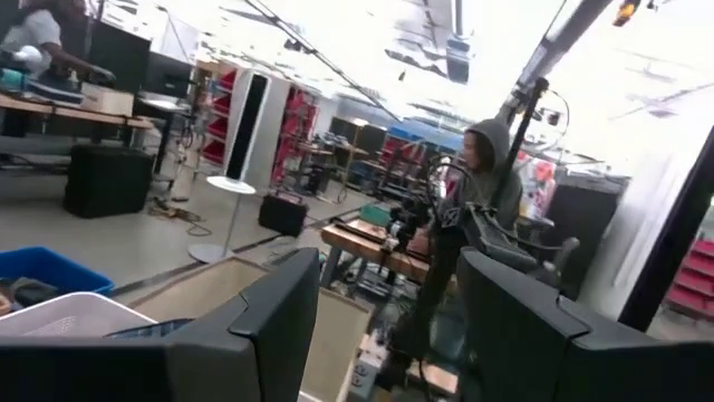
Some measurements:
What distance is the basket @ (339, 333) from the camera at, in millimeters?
667 millimeters
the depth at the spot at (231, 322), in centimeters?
6.3 centimeters
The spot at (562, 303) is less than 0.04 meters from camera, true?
no
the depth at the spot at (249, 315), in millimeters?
65 millimeters
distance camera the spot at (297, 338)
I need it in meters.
0.079 meters
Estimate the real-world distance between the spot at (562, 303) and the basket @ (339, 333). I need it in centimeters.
63.9 centimeters
